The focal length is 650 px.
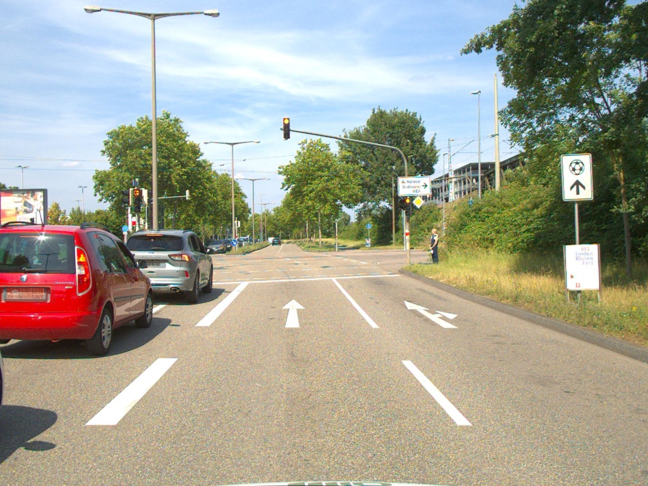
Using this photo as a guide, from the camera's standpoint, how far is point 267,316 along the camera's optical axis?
41.9ft

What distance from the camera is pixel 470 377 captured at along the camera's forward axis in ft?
24.1

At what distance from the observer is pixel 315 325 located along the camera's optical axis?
11.5 meters

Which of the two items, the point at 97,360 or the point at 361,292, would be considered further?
the point at 361,292

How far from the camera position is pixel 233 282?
853 inches

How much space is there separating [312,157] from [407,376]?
239ft

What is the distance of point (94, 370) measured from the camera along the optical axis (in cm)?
740

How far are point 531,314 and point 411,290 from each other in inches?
254

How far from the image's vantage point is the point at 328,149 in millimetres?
77651

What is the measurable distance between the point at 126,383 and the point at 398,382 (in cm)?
286

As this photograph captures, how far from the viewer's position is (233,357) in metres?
8.26

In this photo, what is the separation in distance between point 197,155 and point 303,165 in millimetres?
15273

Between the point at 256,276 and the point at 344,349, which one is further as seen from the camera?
the point at 256,276

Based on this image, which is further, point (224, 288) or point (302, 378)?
point (224, 288)

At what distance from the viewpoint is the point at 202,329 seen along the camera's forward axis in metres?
10.7

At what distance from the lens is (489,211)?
3429 cm

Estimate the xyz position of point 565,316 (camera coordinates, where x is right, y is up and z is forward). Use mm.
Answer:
(4218, -1218, 11542)

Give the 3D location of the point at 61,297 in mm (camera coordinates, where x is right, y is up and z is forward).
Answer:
(-3165, -620, 7796)

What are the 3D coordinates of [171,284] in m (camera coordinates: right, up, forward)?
(-3.35, -0.87, 14.27)

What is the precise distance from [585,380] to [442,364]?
1.60 meters

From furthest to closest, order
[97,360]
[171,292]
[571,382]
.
[171,292], [97,360], [571,382]

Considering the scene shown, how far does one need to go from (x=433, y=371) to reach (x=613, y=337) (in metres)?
3.36

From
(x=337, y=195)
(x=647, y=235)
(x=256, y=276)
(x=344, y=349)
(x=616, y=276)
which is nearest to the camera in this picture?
(x=344, y=349)
